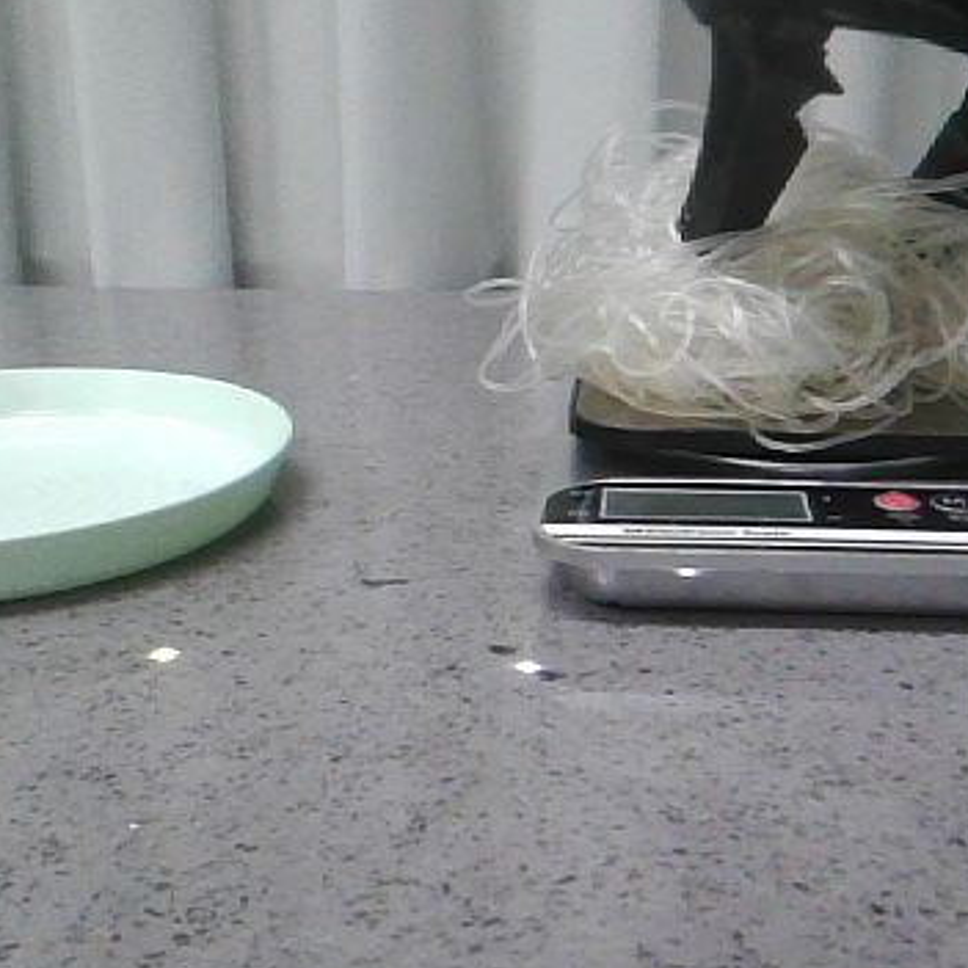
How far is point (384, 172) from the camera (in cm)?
74.2
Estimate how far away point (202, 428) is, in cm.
47.4
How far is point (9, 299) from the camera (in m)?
0.790
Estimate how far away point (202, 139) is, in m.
0.750
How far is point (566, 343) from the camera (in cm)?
38.4
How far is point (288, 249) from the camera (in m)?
0.811
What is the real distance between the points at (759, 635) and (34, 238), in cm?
65.4
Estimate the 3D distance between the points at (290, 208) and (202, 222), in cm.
6.2
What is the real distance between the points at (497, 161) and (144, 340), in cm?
23.2
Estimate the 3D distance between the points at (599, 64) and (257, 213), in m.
0.225
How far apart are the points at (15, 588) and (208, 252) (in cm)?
48.0
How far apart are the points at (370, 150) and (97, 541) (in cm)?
46.0
